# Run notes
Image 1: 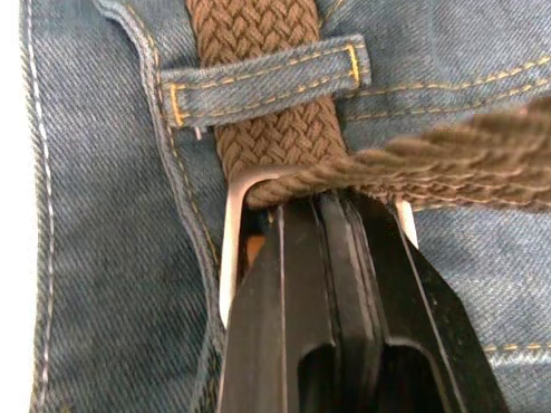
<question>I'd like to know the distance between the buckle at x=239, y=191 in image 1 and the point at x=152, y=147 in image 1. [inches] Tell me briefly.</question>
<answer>Roughly 1.0 in.</answer>
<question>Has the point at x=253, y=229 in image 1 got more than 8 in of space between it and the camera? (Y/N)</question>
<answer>N</answer>
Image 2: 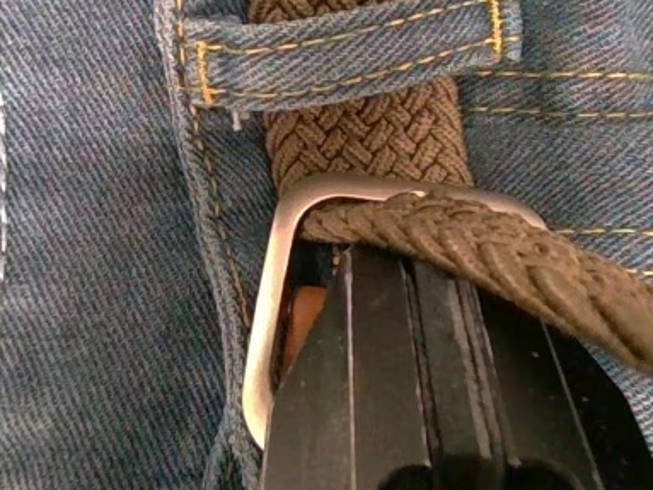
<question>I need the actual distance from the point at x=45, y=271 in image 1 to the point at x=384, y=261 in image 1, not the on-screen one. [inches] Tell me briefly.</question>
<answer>2.8 in or so.</answer>
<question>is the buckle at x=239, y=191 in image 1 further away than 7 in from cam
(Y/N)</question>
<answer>N</answer>
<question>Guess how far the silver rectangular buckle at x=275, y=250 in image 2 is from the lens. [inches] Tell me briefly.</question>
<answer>Roughly 3.4 in from the viewpoint.</answer>
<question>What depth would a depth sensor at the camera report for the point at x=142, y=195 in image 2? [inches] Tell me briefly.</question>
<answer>About 3.9 in.</answer>
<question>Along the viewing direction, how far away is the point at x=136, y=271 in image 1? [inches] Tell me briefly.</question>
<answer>Estimated at 3.8 in.</answer>
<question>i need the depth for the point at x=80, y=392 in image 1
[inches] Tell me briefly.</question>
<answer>About 3.6 in.</answer>
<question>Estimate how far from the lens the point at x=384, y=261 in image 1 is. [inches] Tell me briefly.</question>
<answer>I'd estimate 2.6 in.</answer>
